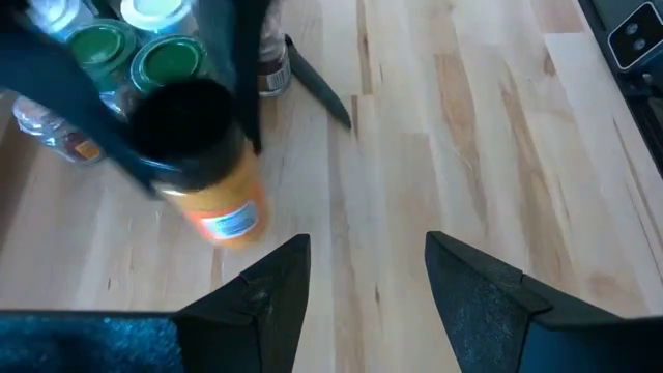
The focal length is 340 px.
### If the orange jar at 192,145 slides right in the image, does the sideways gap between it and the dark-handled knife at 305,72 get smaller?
yes

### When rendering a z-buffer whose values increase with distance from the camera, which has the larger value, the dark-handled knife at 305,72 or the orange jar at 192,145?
the dark-handled knife

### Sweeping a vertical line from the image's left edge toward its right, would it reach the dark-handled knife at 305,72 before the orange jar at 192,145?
no

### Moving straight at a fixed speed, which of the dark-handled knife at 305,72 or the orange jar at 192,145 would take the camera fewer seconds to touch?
the orange jar

